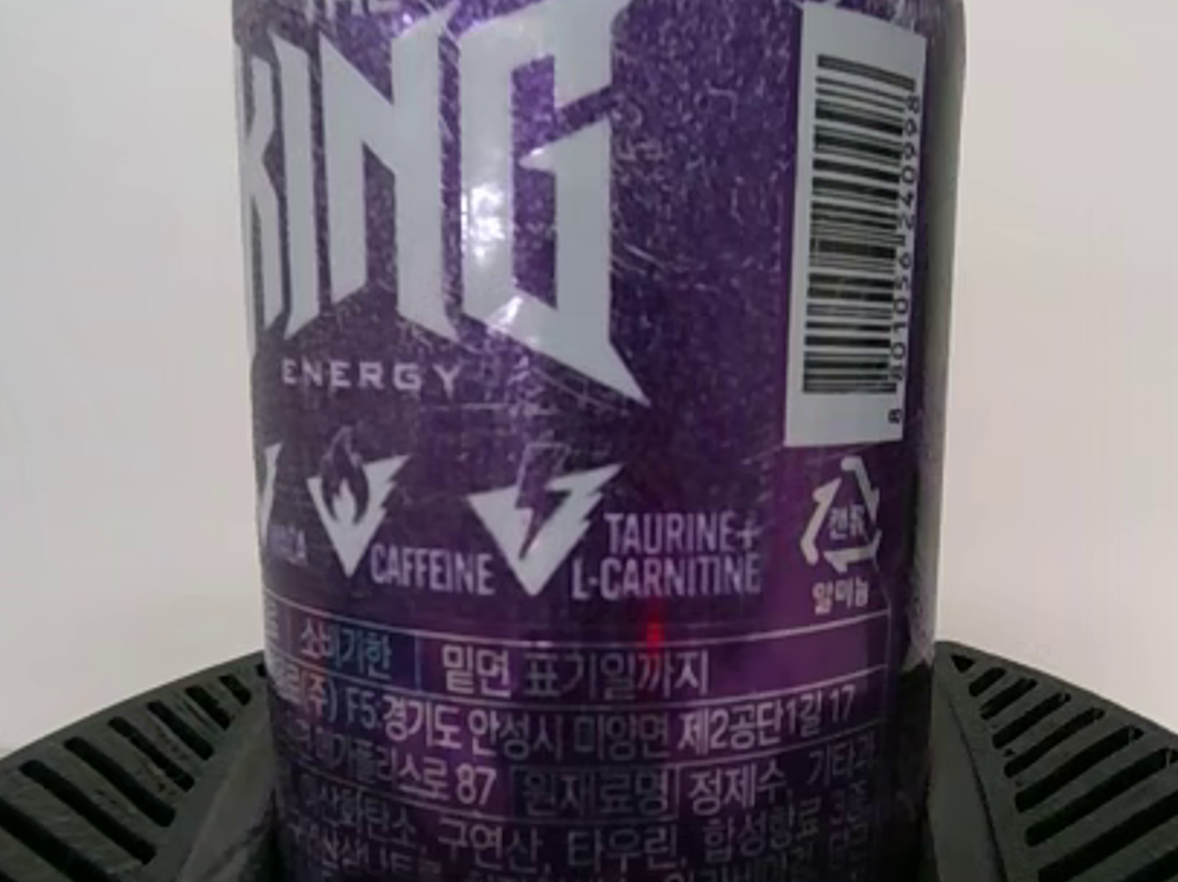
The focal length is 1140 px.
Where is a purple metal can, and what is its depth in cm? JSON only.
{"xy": [599, 166], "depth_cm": 7.1}
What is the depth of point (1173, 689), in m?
0.28
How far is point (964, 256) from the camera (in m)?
0.23
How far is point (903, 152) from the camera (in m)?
0.08
